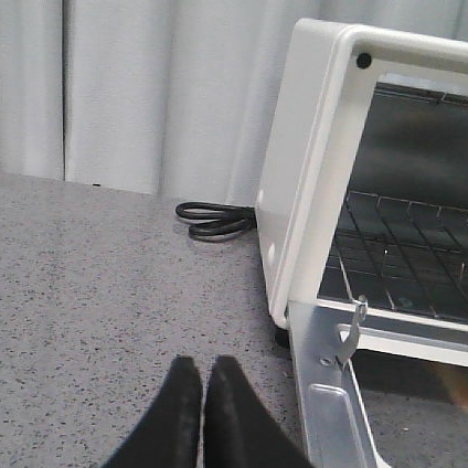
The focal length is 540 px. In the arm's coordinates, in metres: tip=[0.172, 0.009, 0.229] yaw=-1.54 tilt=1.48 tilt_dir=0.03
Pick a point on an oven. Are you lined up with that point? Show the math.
Oven: at (300, 197)
Going straight down, the gripper lands: below the picture
Error right in the picture ≈ 0.057 m
Error up in the picture ≈ 0.204 m
Picture right, in the arm's axes = (cos(yaw), sin(yaw)) = (cos(-1.54), sin(-1.54)) = (0.031, -1.000)
Picture up, in the arm's axes = (-sin(yaw), cos(yaw)) = (1.000, 0.031)
Move = error right × picture right + error up × picture up = 0.057 × (0.031, -1.000) + 0.204 × (1.000, 0.031) = (0.206, -0.051) m
Target = tip + move = (0.172, 0.009) + (0.206, -0.051) = (0.378, -0.042) m
Length of the move = √(0.206² + (-0.051)²) = 0.212 m
Lined up (within 0.02 m)? 0.212 ≥ 0.02, so no
